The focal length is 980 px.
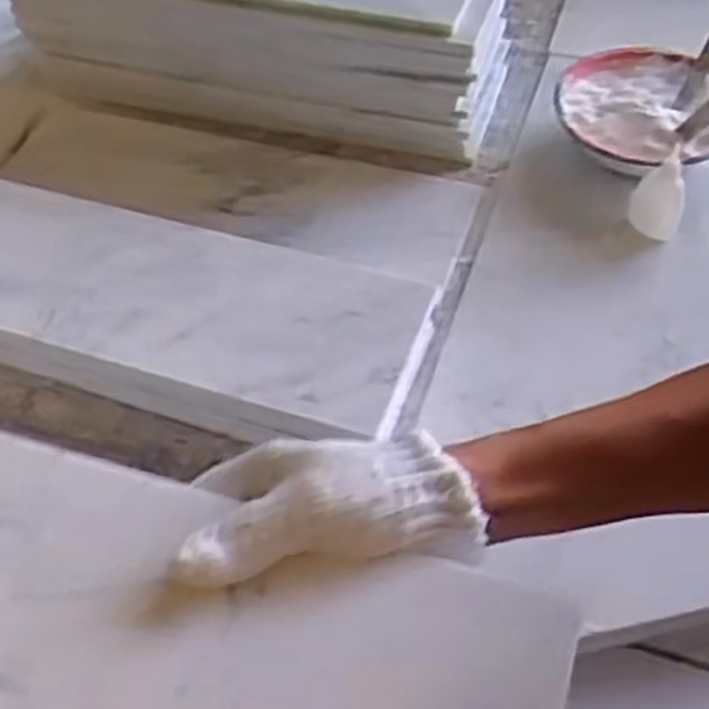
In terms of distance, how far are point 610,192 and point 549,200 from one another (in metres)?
0.054

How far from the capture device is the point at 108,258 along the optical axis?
2.591ft

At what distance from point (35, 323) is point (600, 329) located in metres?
0.460

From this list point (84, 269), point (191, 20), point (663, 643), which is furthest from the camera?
point (191, 20)

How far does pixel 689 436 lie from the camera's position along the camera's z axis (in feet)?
1.376

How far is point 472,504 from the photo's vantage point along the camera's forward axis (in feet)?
1.316

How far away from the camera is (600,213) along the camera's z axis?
0.868m

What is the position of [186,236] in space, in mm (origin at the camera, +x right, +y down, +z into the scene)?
(-139, -97, 806)

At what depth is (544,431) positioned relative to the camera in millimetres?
422

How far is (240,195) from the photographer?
2.978ft

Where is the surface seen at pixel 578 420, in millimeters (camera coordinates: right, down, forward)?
(96, 28, 426)

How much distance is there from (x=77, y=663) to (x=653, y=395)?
0.267 metres

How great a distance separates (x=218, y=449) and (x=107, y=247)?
19.4cm

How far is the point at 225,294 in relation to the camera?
0.763 meters

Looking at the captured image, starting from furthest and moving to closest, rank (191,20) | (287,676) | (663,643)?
(191,20), (663,643), (287,676)

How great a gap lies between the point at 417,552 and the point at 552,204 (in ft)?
1.781

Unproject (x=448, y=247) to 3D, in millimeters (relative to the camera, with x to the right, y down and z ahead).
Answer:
(82, -94, 858)

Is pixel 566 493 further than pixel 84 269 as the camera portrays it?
No

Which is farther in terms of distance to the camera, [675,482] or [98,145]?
[98,145]

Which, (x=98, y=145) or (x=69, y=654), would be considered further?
(x=98, y=145)

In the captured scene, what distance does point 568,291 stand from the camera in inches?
32.97

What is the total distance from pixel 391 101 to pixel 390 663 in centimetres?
61.7

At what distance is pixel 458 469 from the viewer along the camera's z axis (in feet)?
1.313
